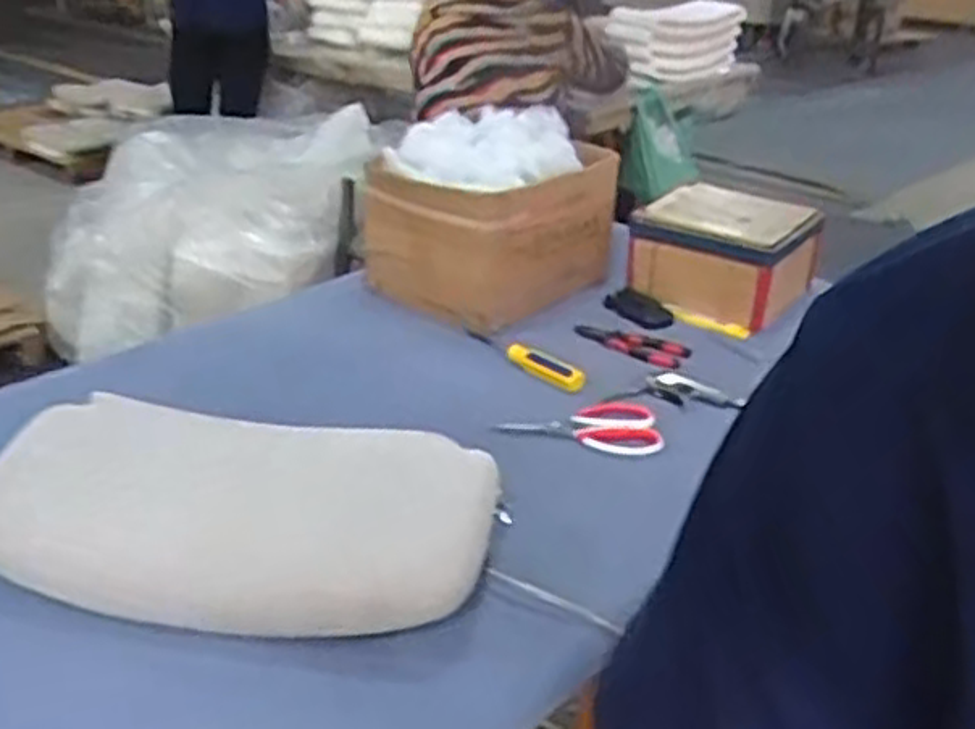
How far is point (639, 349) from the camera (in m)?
1.288
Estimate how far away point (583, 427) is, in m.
1.089
